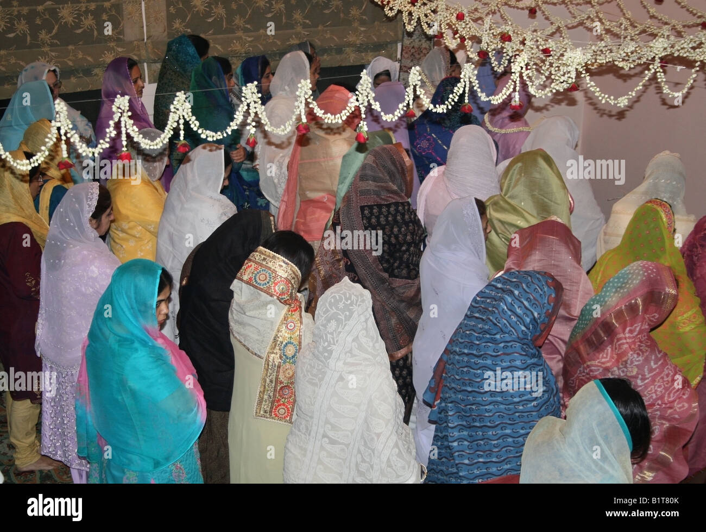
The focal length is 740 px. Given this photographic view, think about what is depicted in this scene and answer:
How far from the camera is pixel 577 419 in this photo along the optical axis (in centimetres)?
219

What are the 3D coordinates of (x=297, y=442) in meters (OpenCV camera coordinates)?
(-0.19, 0.61, 2.54)

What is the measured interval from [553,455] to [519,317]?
0.51 m

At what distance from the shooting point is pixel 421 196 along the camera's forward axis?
414 centimetres

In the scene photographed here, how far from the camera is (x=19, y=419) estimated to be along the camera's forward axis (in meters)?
3.68

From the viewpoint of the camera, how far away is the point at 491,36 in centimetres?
409

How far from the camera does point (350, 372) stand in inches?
97.0

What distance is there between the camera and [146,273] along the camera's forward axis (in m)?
2.65

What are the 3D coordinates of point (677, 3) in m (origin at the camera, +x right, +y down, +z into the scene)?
(1.99, -1.61, 4.52)

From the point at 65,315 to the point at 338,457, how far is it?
1.50 m

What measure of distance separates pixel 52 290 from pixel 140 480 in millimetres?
1078

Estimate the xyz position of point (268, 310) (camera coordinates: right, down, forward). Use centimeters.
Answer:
(-32, 16, 274)

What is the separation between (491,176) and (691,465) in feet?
5.75

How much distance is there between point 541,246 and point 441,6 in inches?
75.3

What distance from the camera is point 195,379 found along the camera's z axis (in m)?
2.82

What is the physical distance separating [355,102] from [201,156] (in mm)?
987

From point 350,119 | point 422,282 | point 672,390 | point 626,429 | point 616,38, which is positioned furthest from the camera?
point 616,38

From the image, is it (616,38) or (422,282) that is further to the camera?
(616,38)

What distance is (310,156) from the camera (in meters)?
4.14

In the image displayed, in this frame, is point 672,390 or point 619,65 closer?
point 672,390

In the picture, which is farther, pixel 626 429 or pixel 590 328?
pixel 590 328

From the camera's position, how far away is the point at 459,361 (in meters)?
2.55

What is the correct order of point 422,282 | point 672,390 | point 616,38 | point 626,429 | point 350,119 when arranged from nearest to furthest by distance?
1. point 626,429
2. point 672,390
3. point 422,282
4. point 350,119
5. point 616,38
